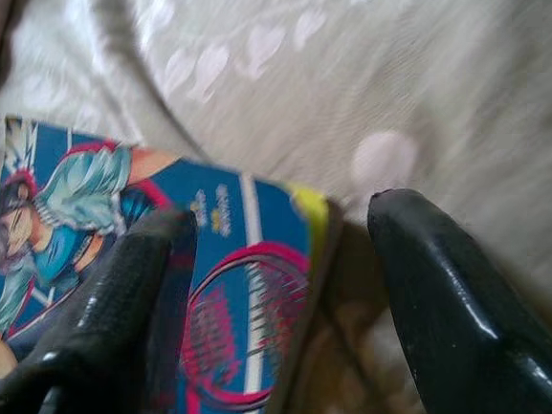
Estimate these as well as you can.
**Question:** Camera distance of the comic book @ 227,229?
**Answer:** 12.2 centimeters

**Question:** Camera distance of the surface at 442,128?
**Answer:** 10.2 centimeters

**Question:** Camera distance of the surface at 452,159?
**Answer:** 9.9 centimeters

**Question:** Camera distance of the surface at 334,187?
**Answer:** 11.9 centimeters

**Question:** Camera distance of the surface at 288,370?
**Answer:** 10.5 centimeters

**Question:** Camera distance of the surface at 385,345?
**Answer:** 9.9 centimeters

